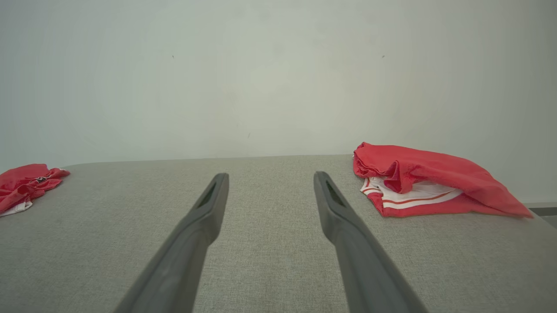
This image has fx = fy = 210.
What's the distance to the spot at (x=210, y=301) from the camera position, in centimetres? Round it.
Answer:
21 centimetres
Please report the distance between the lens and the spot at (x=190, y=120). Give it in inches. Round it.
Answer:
26 inches
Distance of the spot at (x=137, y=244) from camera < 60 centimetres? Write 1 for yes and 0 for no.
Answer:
1
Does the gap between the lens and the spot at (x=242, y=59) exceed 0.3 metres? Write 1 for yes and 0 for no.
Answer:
1
